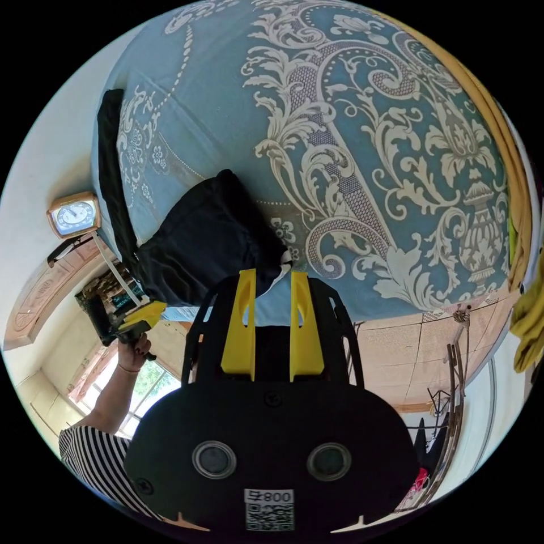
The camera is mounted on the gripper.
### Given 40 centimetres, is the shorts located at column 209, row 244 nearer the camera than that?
yes

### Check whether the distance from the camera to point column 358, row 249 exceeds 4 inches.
yes

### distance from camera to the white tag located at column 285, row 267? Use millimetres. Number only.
168

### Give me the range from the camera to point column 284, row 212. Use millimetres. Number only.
142

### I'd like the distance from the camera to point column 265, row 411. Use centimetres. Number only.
4.0

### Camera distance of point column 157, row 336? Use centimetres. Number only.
227.3

